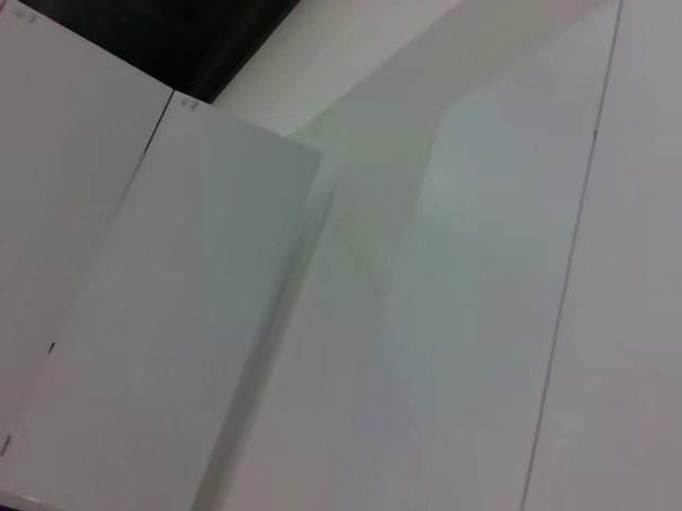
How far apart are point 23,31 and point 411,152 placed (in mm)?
808

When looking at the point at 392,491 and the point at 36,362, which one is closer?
the point at 392,491

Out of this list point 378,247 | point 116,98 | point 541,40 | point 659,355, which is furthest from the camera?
point 116,98

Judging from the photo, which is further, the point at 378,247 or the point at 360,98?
the point at 360,98

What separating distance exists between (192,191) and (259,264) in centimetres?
21.0

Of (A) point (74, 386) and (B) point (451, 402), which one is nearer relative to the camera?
(B) point (451, 402)

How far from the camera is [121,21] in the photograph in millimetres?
3588

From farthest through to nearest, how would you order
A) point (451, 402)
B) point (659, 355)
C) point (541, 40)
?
point (541, 40) → point (451, 402) → point (659, 355)

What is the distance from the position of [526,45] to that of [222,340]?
77.8 centimetres

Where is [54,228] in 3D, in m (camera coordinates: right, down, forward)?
(-0.553, -0.053, 1.279)

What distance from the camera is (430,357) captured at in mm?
866

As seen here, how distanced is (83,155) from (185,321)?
15.42 inches

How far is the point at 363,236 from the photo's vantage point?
3.989ft

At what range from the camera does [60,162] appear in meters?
1.31

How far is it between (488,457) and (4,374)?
2.998ft

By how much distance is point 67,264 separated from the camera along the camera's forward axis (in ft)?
4.18

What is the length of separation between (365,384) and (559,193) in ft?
1.31

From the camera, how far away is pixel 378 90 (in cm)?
147.8

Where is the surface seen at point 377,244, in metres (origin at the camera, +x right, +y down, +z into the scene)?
(0.064, -0.020, 1.148)

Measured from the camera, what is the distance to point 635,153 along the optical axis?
70.8 cm

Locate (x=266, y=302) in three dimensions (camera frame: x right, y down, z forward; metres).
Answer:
(-0.156, 0.098, 1.356)

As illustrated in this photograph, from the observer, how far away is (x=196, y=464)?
1245mm

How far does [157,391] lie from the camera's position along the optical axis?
1256mm
